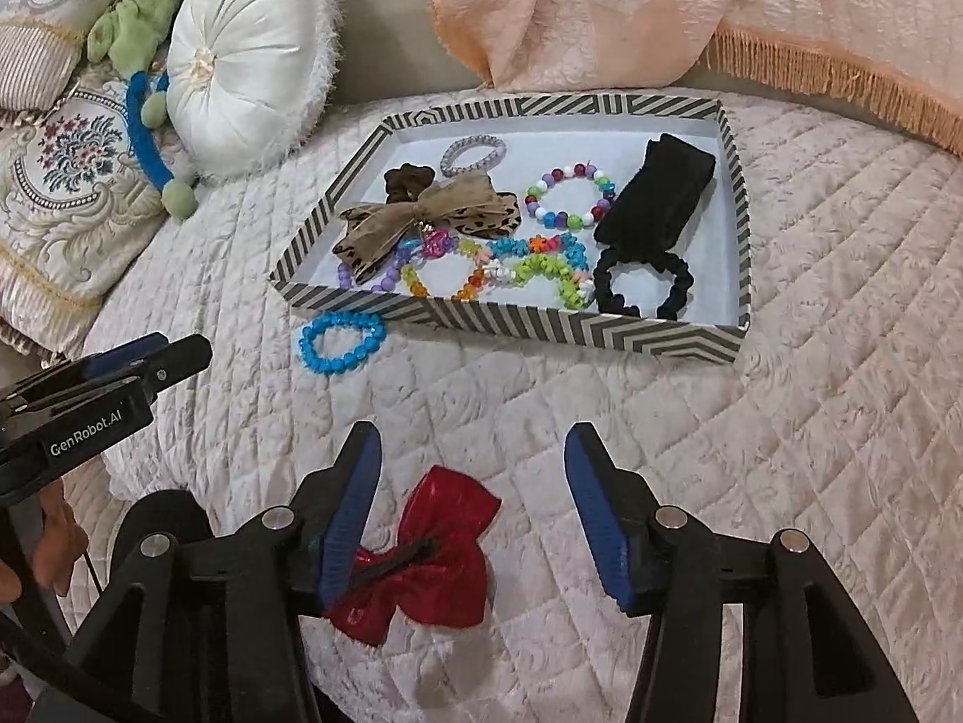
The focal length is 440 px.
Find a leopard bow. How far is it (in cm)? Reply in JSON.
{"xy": [468, 205], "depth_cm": 30.1}
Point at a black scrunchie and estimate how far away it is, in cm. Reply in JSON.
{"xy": [609, 301], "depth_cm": 23.6}
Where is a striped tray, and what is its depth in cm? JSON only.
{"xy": [366, 173], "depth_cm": 39.9}
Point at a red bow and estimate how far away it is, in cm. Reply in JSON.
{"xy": [448, 508], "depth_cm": 18.4}
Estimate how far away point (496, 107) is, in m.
0.37
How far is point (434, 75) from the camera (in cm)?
53.6
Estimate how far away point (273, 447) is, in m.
0.26
